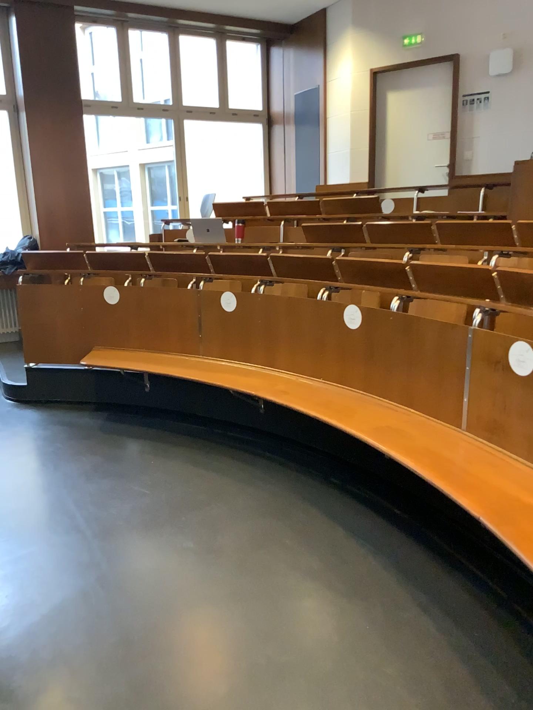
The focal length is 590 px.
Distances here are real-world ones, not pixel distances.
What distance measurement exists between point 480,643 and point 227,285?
8.83ft

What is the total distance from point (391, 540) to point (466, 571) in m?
0.36

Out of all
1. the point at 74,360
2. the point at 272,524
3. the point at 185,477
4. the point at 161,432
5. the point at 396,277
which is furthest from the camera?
the point at 74,360

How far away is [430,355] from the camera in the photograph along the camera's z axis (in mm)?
2896

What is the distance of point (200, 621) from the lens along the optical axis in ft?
7.34

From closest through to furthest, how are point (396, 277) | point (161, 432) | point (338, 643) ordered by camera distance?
point (338, 643)
point (396, 277)
point (161, 432)

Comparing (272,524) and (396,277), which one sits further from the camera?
(396,277)

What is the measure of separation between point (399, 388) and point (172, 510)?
1.35m

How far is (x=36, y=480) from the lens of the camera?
136 inches

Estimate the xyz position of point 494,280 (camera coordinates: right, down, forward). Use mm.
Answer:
(1034, -303, 2670)

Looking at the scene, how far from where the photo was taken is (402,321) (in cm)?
304

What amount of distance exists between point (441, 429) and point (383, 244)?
1.74m

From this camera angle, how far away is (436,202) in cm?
488

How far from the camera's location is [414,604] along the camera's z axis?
2.29 meters

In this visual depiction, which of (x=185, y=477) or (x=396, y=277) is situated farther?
(x=185, y=477)

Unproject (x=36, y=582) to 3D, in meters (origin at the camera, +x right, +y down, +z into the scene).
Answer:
(-0.97, 1.00, 2.50)

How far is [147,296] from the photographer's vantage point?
4.47m

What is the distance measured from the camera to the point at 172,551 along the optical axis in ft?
8.84

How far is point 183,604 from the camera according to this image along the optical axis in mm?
2330

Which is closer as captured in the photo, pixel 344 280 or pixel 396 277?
pixel 396 277

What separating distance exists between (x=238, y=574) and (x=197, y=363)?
1.82m

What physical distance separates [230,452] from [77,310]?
1.82 metres

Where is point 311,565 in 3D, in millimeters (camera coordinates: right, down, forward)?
(198, 950, 2566)
